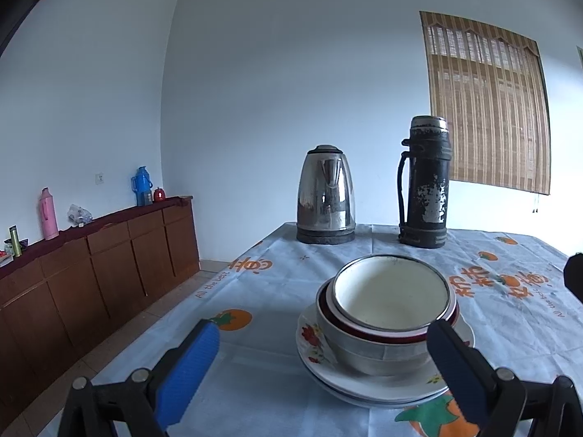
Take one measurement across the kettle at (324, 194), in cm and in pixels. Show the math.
True span ≈ 14.5 cm
Edges: (298, 194), (353, 194)
Span in the image = 353 - 298 = 55 px
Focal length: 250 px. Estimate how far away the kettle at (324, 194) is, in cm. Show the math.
Depth = focal length * true span / span in the image = 250 * 14.5 / 55 = 65.9 cm
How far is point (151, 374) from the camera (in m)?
0.062
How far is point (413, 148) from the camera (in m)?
0.556
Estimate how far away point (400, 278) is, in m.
0.252
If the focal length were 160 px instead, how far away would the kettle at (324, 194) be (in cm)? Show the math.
Depth = focal length * true span / span in the image = 160 * 14.5 / 55 = 42.2 cm
